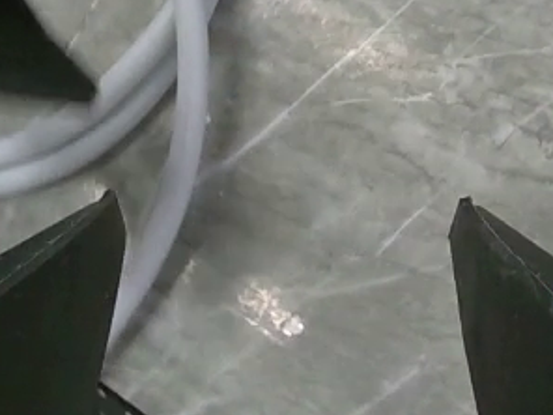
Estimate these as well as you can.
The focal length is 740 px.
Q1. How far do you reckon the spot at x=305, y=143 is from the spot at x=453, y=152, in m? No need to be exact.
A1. roughly 0.07 meters

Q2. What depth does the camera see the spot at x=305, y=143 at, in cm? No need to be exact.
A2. roughly 34 centimeters

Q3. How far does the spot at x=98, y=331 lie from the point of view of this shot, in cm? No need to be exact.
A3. roughly 14 centimeters

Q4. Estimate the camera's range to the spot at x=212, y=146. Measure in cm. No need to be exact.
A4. roughly 35 centimeters

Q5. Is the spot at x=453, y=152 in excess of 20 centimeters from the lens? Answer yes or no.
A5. yes

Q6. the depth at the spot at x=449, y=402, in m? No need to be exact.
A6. roughly 0.32 meters

